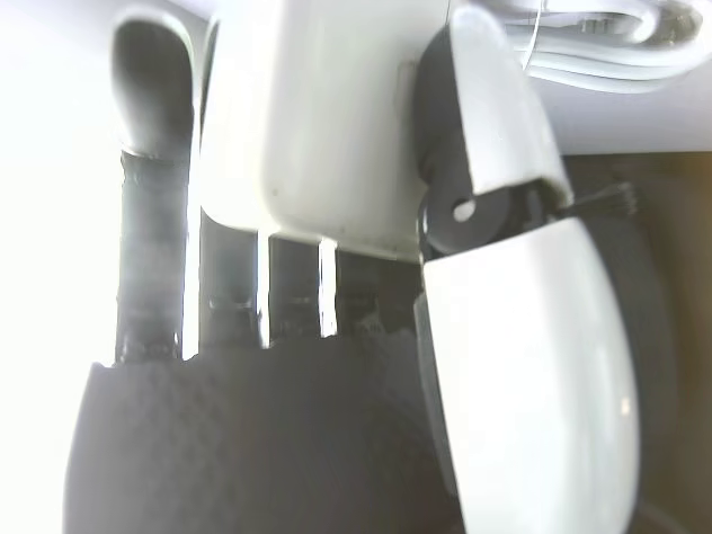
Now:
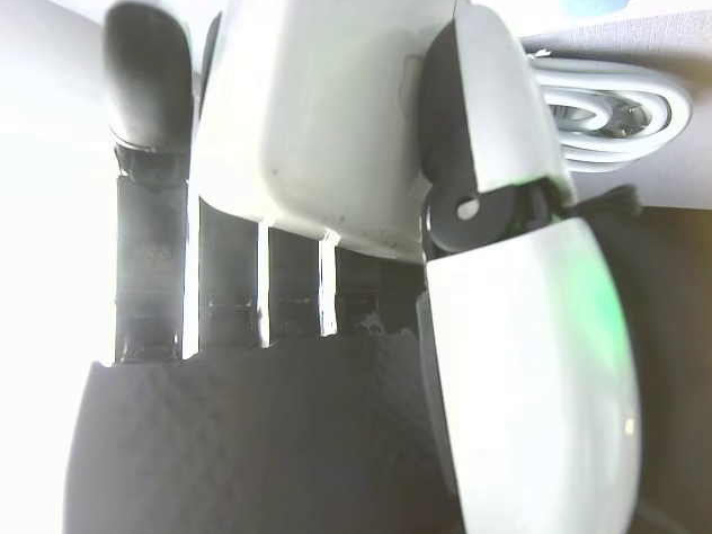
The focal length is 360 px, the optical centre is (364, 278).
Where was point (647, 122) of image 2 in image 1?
[696, 28]
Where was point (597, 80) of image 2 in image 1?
out of view
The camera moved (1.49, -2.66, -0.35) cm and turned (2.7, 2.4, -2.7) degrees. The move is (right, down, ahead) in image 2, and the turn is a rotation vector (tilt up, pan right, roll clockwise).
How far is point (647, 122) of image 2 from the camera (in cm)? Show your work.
Same point in image 1: (696, 28)
Lens distortion: too large to triangulate
Estimated depth ~ 19.2 cm
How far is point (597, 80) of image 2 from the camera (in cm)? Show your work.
Same point in image 1: out of view, so can't triangulate
Estimated depth ~ 16.7 cm
